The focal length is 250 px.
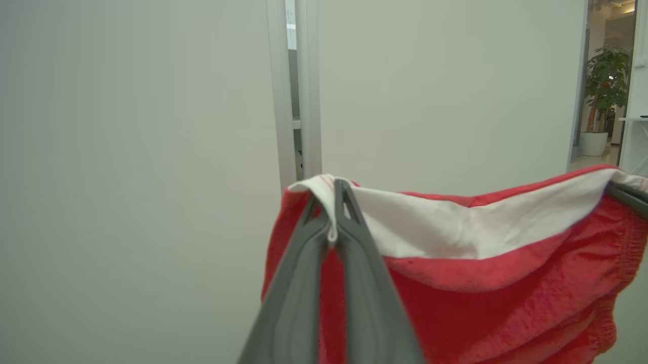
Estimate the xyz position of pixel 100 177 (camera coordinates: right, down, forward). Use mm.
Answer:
(-327, 8, 343)

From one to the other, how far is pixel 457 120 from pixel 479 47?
0.539 ft

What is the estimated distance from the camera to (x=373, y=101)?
0.508 metres

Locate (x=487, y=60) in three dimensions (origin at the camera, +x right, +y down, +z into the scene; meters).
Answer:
(0.370, -0.256, 0.554)

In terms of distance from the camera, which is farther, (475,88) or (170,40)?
(475,88)

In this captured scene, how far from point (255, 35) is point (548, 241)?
0.430 m

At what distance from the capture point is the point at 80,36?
0.998 ft

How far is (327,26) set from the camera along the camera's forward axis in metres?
0.437

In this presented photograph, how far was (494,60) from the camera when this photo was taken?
0.559 meters

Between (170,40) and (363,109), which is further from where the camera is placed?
(363,109)

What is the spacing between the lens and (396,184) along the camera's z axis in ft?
1.865

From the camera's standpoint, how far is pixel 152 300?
39.3 cm

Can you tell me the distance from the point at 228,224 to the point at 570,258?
0.433 metres

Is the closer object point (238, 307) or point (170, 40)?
point (170, 40)

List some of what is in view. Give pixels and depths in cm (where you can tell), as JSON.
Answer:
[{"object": "white band", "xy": [455, 227]}, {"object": "metal post", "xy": [310, 91], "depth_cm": 44.5}, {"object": "potted plant", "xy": [605, 76]}, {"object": "pale wall", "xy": [126, 151], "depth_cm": 34.9}, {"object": "garment", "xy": [481, 292]}]

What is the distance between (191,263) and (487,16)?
771 mm

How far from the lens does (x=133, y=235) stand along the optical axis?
369 mm

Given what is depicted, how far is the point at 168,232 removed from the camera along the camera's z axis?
387 mm
